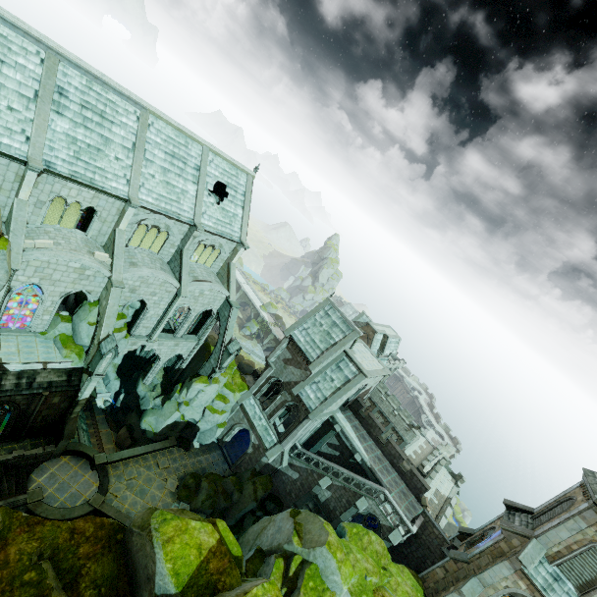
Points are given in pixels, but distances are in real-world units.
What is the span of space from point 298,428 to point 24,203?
2844 cm

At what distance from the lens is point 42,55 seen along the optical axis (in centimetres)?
1917

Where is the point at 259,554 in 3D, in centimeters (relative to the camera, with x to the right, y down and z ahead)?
(-223, 1469, 1796)

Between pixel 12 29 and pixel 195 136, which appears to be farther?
pixel 195 136

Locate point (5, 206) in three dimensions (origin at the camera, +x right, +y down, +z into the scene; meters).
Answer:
(-18.67, -5.85, 19.68)

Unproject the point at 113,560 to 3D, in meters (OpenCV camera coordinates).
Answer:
(-6.71, 9.48, 11.23)

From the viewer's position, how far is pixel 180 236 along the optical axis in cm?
2863

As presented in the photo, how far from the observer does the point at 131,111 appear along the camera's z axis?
23.6 metres

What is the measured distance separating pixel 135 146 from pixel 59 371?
1778 centimetres

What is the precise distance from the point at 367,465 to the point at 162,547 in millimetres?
23875

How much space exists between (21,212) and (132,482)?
939 inches

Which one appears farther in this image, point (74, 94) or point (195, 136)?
point (195, 136)

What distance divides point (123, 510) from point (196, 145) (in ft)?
106

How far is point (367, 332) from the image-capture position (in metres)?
52.6

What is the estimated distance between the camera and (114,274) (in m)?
23.2

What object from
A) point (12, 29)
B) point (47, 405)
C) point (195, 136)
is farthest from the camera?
point (195, 136)

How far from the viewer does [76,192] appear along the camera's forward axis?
2140 centimetres

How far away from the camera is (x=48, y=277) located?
20859mm

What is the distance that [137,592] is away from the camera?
34.9 ft

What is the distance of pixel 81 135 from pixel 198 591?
85.4 feet

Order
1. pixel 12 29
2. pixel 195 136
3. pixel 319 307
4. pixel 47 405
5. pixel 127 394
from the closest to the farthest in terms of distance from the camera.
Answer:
pixel 12 29, pixel 47 405, pixel 195 136, pixel 319 307, pixel 127 394

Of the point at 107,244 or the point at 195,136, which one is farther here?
the point at 195,136

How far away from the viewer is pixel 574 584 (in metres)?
20.1
